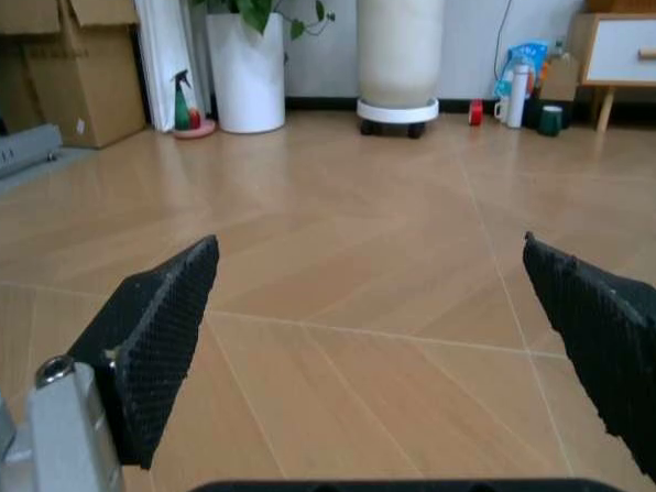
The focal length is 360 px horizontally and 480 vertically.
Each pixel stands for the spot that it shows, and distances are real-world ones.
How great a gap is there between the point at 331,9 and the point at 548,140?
4.105 feet

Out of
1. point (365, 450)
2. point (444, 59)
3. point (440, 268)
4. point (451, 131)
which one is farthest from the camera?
point (444, 59)

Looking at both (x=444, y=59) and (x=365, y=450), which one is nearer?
(x=365, y=450)

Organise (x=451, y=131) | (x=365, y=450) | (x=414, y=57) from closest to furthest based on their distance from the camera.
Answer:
(x=365, y=450), (x=414, y=57), (x=451, y=131)

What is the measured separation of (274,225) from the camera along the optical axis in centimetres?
100.0

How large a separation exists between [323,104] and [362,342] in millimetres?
1744

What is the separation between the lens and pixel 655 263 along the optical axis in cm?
80.3

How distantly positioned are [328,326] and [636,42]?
1735 millimetres

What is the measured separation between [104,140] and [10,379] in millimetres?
1301

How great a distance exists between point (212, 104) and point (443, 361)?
197.0 cm

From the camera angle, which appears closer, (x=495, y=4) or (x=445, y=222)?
(x=445, y=222)

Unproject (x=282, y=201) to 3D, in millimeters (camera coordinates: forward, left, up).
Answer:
(1126, 144, 104)

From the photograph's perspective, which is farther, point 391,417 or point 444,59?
point 444,59

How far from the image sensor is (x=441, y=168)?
1.326 meters

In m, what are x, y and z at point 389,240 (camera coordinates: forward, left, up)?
(0.914, -0.158, 0.010)

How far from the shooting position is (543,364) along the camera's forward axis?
23.02 inches

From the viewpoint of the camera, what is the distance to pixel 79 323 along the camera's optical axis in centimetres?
70.4

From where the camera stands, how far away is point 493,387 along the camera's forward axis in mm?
554

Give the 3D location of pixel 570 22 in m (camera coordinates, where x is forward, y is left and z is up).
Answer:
(1.759, -1.238, 0.854)

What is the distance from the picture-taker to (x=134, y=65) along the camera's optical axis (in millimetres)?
1808

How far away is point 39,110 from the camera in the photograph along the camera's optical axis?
162.0 cm

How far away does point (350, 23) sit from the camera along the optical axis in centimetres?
200.7

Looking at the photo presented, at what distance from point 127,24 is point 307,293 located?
157.5 cm
